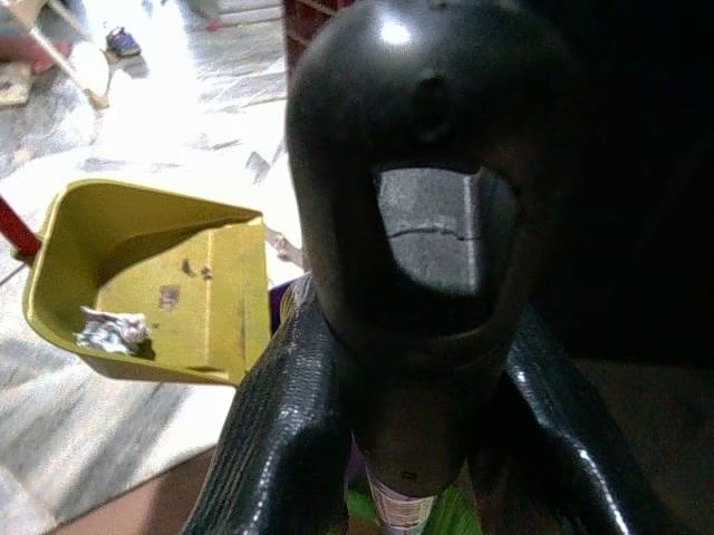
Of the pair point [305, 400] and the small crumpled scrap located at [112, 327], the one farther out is the small crumpled scrap located at [112, 327].
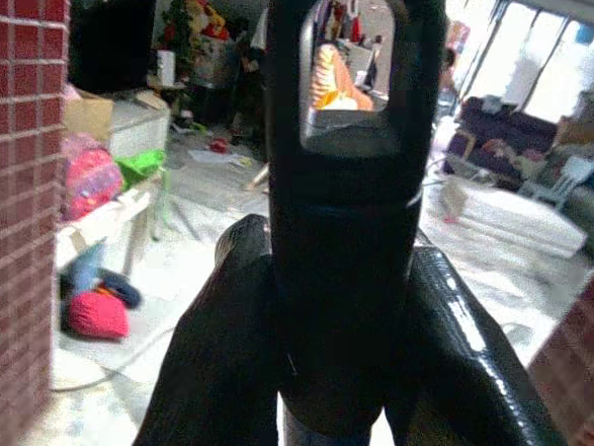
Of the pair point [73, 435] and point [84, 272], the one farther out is point [84, 272].
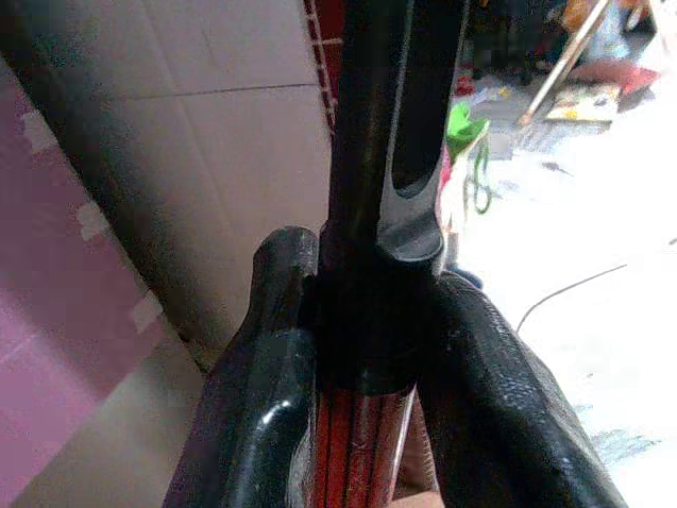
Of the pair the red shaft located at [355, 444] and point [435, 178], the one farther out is the red shaft located at [355, 444].
